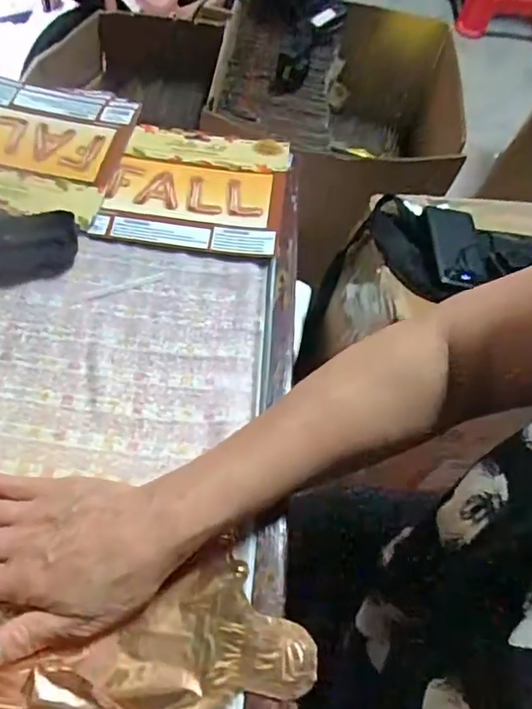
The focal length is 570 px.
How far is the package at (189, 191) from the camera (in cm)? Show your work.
Edge pixels: (105, 188), (280, 210)
Real size ≈ 17.4 cm
Apparent size = √((280 − 105)² + (210 − 188)²) = 176 px
Distance from the camera = focal length × real size ÷ apparent size = 570 × 17.4 ÷ 176 = 56.4 cm
